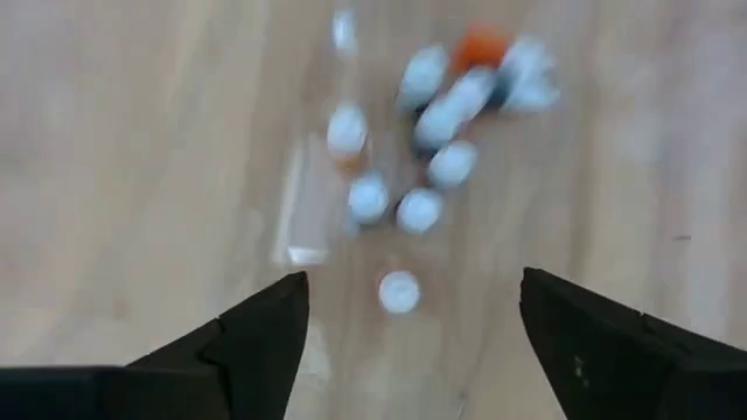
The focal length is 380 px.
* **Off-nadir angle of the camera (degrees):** 6 degrees
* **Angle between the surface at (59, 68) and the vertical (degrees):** 90 degrees
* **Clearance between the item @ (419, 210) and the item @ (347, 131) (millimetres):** 28 millimeters
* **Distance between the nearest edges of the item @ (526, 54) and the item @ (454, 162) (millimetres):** 39 millimeters
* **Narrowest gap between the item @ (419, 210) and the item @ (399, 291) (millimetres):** 17 millimeters
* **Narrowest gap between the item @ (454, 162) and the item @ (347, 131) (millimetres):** 31 millimeters
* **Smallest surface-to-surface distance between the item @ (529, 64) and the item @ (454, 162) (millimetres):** 26 millimeters
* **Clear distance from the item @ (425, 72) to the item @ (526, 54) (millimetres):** 29 millimeters
